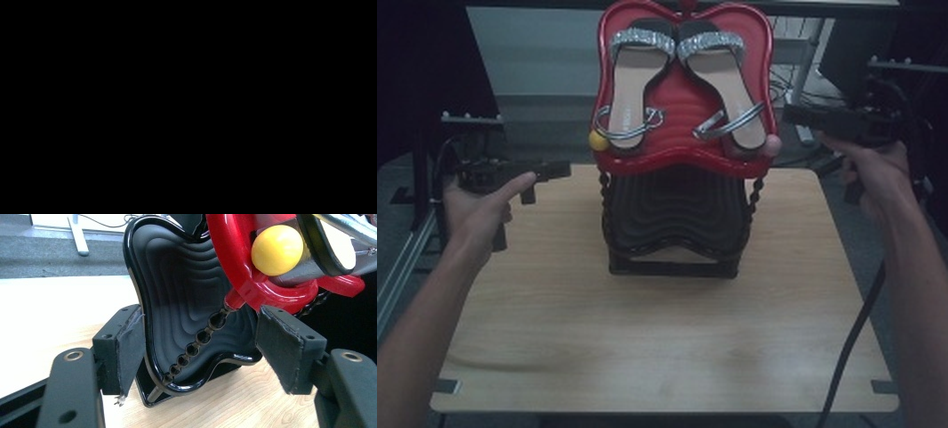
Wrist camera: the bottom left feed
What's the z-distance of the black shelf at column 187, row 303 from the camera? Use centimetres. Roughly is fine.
Around 35 cm.
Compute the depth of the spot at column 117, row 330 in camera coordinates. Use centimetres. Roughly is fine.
Around 8 cm.
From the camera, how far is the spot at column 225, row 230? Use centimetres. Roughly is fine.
Around 14 cm.
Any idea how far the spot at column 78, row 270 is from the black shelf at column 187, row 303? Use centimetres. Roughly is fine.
Around 123 cm.
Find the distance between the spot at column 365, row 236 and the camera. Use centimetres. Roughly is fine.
Around 10 cm.
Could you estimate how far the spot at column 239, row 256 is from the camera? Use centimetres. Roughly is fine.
Around 14 cm.
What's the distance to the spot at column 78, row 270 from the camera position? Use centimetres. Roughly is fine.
Around 129 cm.
